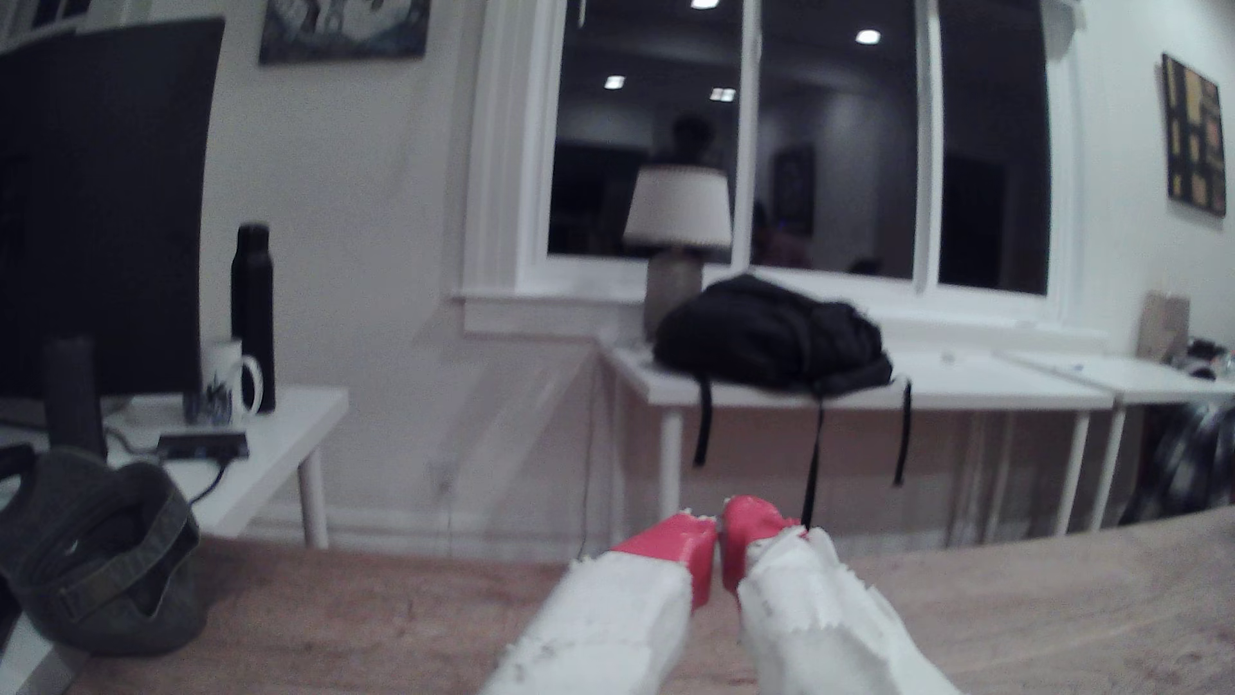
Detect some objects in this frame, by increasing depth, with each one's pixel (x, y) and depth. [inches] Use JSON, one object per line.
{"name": "black monitor", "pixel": [103, 134], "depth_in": 22.8}
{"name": "white mug", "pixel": [223, 362], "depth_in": 34.2}
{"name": "black water bottle", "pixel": [252, 274], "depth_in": 36.3}
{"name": "black backpack", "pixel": [748, 329], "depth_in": 65.4}
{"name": "table lamp", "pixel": [684, 210], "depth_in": 69.3}
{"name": "framed picture", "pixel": [1197, 172], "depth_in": 91.0}

